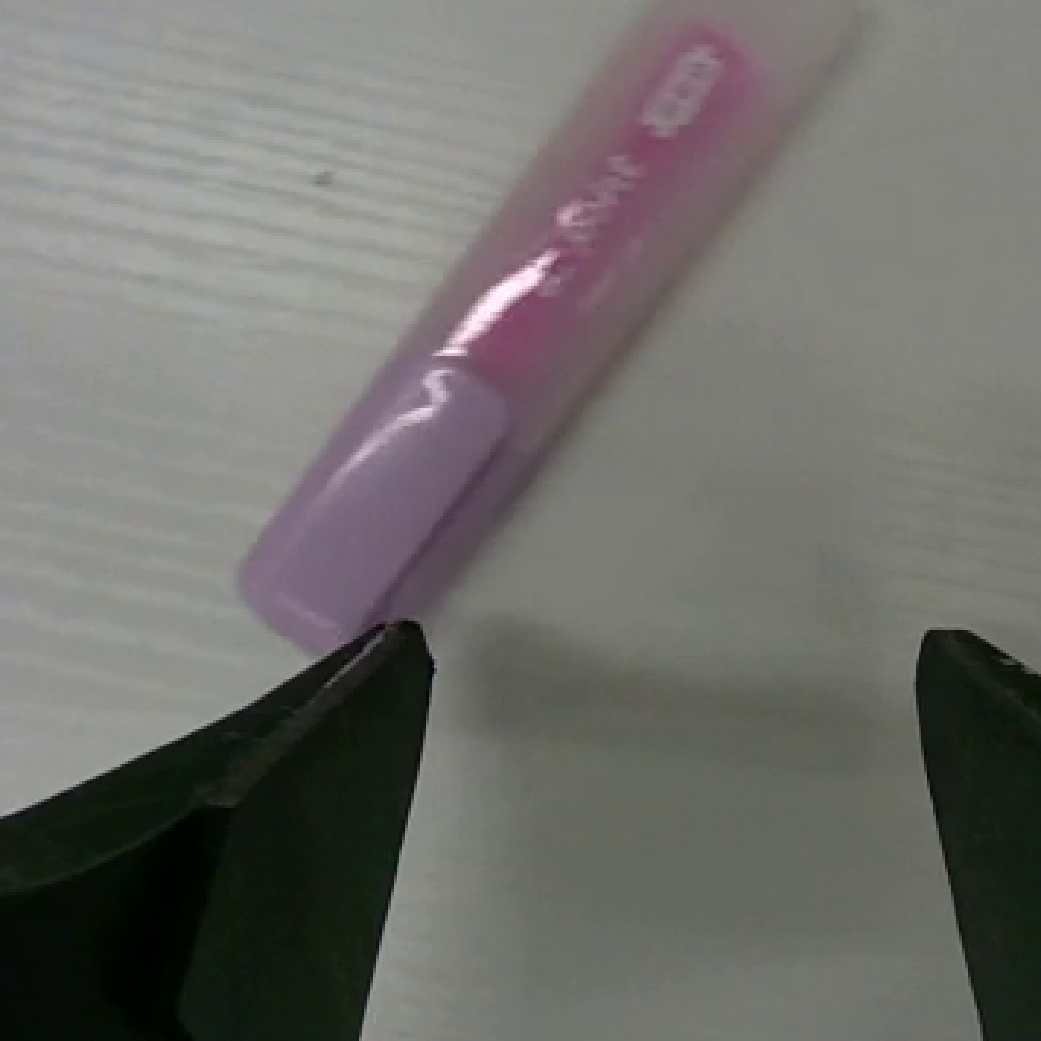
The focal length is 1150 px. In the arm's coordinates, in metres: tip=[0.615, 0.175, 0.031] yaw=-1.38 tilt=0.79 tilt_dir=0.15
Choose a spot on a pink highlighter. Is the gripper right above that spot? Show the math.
Pink highlighter: pixel (707, 86)
Spot straight below the gripper: (663, 626)
Offset right in the picture ≈ 0.006 m
Offset up in the picture ≈ 0.075 m
Picture right, in the arm's axes = (cos(yaw), sin(yaw)) = (cos(-1.38), sin(-1.38)) = (0.190, -0.982)
Picture up, in the arm's axes = (-sin(yaw), cos(yaw)) = (0.982, 0.190)
Move = offset right × picture right + offset up × picture up = 0.006 × (0.190, -0.982) + 0.075 × (0.982, 0.190) = (0.075, 0.008) m
New position = tip + move = (0.615, 0.175) + (0.075, 0.008) = (0.690, 0.183) m
Distance to move = √(0.075² + 0.008²) = 0.075 m
Lined up (within 0.02 m)? 0.075 ≥ 0.02, so no
